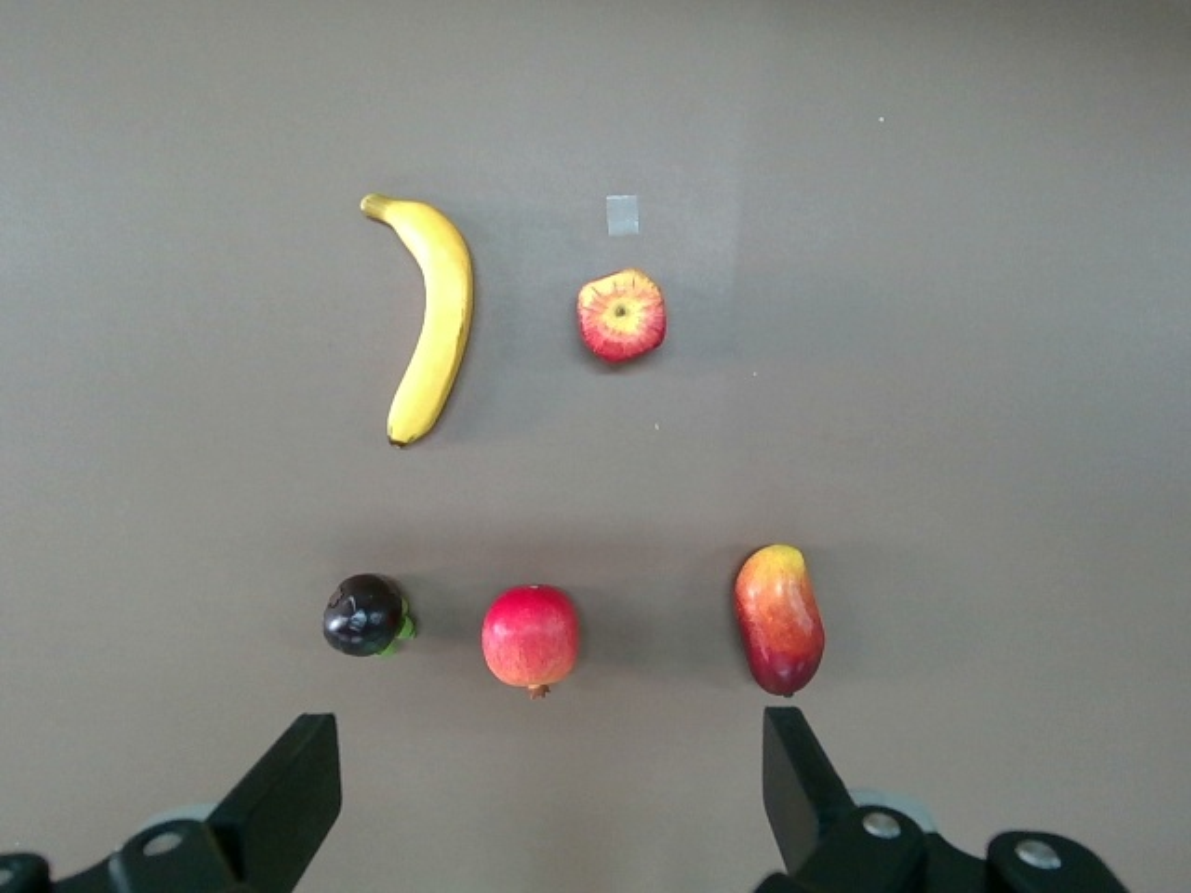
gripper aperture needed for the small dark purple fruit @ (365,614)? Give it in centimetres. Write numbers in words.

Six centimetres

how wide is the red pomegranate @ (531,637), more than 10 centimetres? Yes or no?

No

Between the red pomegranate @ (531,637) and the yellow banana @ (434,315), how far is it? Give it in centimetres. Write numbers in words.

Twenty-five centimetres

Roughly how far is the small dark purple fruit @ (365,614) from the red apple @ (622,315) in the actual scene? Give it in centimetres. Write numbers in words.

Twenty-nine centimetres

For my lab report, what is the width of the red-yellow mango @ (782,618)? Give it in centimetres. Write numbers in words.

Six centimetres

